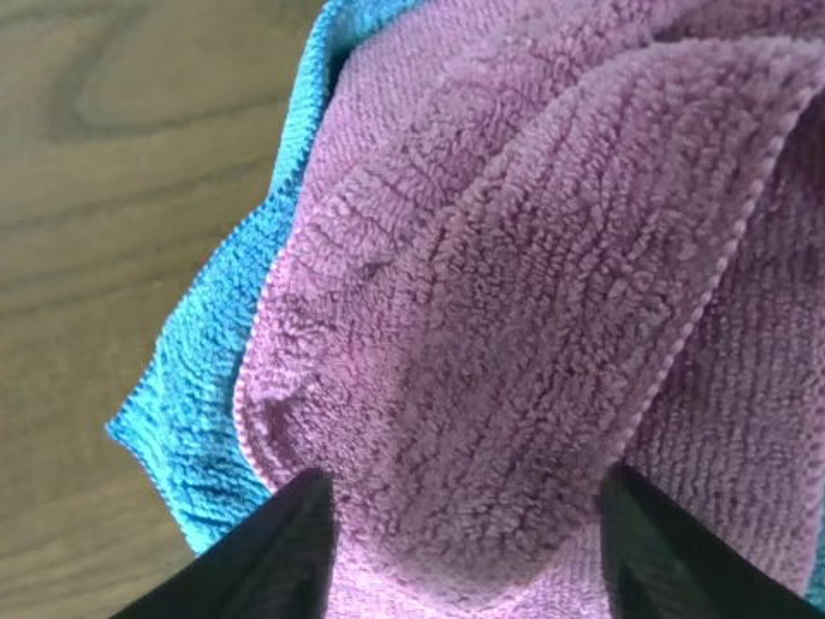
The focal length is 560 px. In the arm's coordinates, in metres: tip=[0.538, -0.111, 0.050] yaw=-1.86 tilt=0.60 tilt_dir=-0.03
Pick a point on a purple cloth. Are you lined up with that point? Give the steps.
Purple cloth: pixel (559, 301)
Going straight down, the gripper lands at: (464, 506)
Error right in the image: about 0.018 m
Error up in the image: about 0.035 m
Image right, in the arm's axes = (cos(yaw), sin(yaw)) = (cos(-1.86), sin(-1.86)) = (-0.285, -0.958)
Image up, in the arm's axes = (-sin(yaw), cos(yaw)) = (0.958, -0.285)
Move = error right * image right + error up * image up = 0.018 * (-0.285, -0.958) + 0.035 * (0.958, -0.285) = (0.028, -0.027) m
Target = tip + move = (0.538, -0.111) + (0.028, -0.027) = (0.566, -0.138) m
Length of the move = sqrt(0.028^2 + (-0.027)^2) = 0.039 m
Lined up (within 0.02 m)? 0.039 >= 0.02, so no
